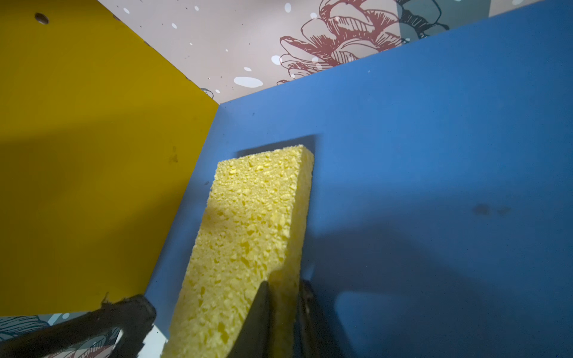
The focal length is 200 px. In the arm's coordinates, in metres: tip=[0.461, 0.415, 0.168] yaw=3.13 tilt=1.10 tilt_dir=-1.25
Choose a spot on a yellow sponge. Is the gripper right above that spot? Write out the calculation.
Yellow sponge: at (247, 249)
Going straight down, the gripper lands at: (286, 291)
Gap right in the picture ≈ -0.019 m
Gap up in the picture ≈ 0.019 m
Picture right, in the arm's axes = (cos(yaw), sin(yaw)) = (cos(3.13), sin(3.13)) = (-1.000, 0.012)
Picture up, in the arm's axes = (-sin(yaw), cos(yaw)) = (-0.012, -1.000)
Move = gap right * picture right + gap up * picture up = -0.019 * (-1.000, 0.012) + 0.019 * (-0.012, -1.000) = (0.019, -0.019) m
Goal = tip + move = (0.461, 0.415) + (0.019, -0.019) = (0.480, 0.396) m
Distance to move = sqrt(0.019^2 + (-0.019)^2) = 0.027 m
Lined up (within 0.02 m)? 0.027 >= 0.02, so no
